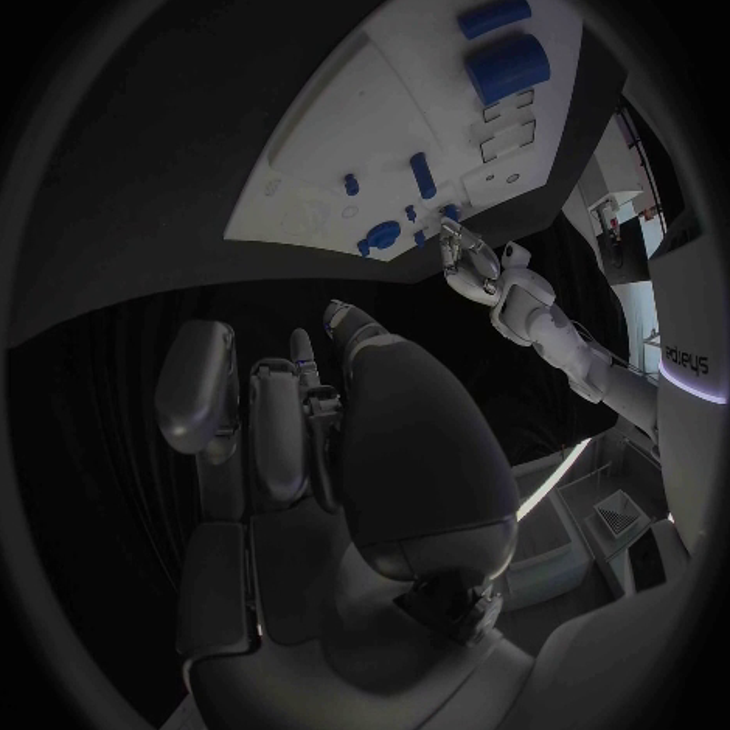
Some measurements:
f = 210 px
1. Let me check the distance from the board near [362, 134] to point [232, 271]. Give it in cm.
Roughly 25.2 centimetres
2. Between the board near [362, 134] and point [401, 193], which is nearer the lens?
The board near [362, 134]
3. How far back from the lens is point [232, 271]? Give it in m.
Roughly 0.271 metres
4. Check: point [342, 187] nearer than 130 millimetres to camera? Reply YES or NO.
NO
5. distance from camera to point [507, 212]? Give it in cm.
Roughly 36.8 centimetres
